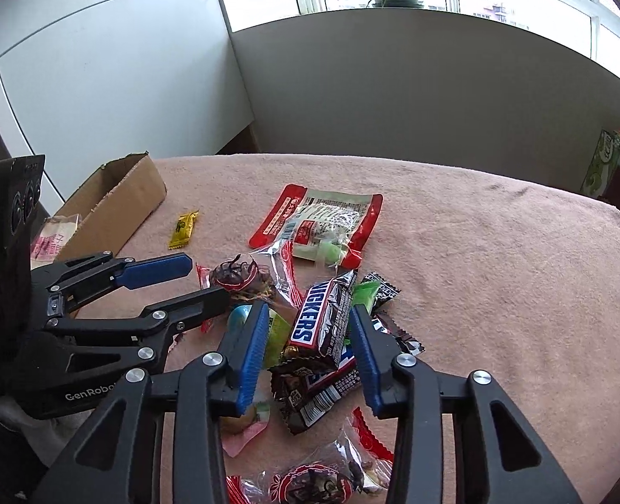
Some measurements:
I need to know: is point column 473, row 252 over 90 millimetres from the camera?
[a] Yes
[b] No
[a]
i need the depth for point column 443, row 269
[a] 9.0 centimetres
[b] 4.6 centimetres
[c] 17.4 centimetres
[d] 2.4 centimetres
[c]
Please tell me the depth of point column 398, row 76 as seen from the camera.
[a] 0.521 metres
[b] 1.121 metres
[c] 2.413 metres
[a]
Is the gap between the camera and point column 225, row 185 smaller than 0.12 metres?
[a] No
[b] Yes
[a]
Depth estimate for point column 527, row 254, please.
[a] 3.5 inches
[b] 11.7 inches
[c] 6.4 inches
[c]
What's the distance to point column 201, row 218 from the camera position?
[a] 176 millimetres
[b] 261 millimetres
[b]
